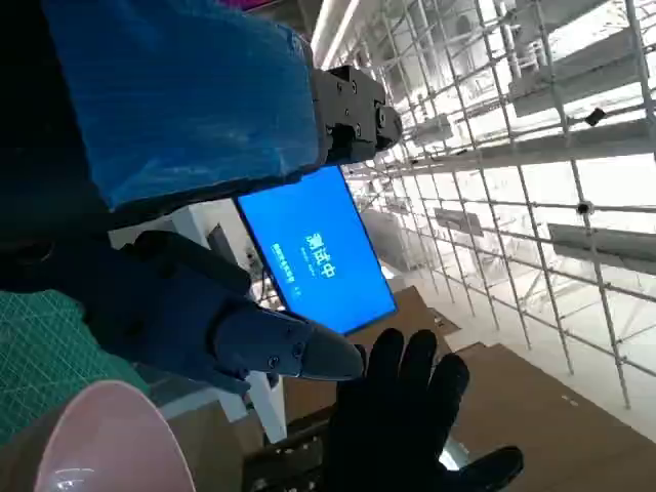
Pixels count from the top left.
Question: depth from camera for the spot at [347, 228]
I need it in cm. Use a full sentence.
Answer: Measured from the camera, the spot at [347, 228] is 129.3 centimetres away.

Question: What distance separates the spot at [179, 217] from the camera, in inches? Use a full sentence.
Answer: The spot at [179, 217] sits 39.8 inches from the camera.

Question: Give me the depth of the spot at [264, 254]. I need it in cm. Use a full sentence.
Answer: The camera is separated from the spot at [264, 254] by 124.9 centimetres.

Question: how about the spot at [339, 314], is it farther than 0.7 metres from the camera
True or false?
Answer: true

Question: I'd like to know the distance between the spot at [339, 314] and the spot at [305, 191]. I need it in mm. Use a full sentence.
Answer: Measured in 3D, the distance from the spot at [339, 314] to the spot at [305, 191] is 409 millimetres.

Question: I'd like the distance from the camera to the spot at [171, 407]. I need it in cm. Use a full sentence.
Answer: The depth of the spot at [171, 407] is 141.5 centimetres.

